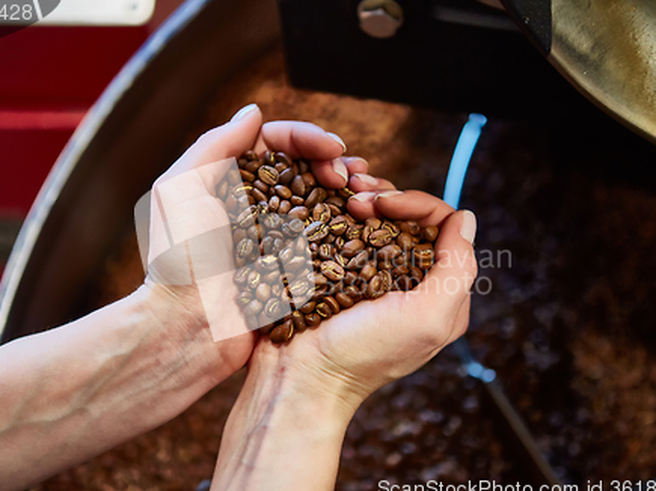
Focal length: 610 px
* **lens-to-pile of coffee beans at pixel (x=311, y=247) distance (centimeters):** 29.1
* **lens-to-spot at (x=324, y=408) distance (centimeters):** 29.6
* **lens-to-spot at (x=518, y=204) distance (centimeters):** 37.4
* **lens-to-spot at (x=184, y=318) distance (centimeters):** 30.4
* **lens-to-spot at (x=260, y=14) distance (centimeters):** 35.0
